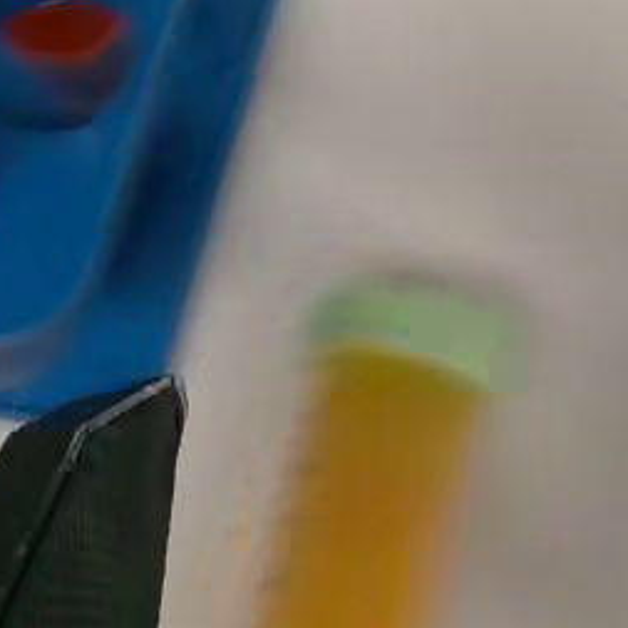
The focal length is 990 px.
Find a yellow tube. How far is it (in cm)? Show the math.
Pixel: (413, 353)
Opposite edges: (281, 533), (440, 571)
Size in pixels = √((440 − 281)² + (571 − 533)²) = 163 px
True size ≈ 2.9 cm
Distance from the camera = focal length × true size ÷ size in pixels = 990 × 2.9 ÷ 163 = 17.6 cm
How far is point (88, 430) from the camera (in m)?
0.080
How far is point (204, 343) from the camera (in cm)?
19.1
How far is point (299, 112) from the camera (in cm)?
21.2
